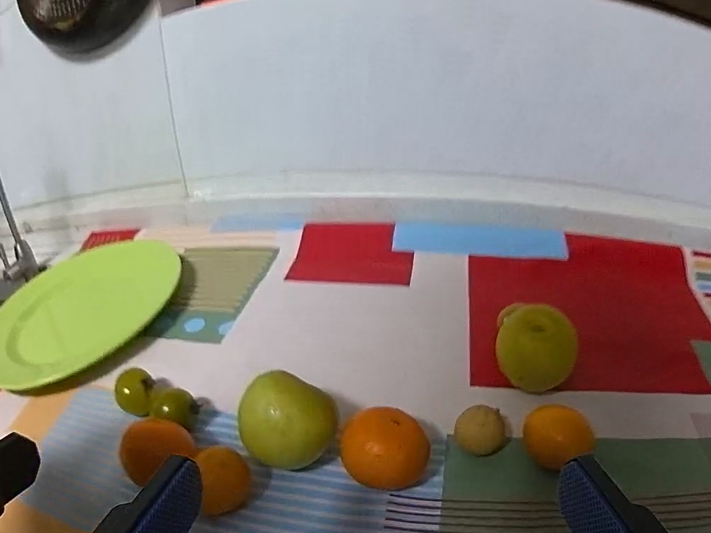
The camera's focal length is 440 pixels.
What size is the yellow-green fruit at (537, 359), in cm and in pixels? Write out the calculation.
Physical size ≈ 5.1 cm
Edge pixels: (537, 304), (537, 393)
Apparent size = 393 − 304 = 89 px
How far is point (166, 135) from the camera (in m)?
0.397
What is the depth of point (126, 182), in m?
0.437
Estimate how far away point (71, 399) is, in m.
0.251
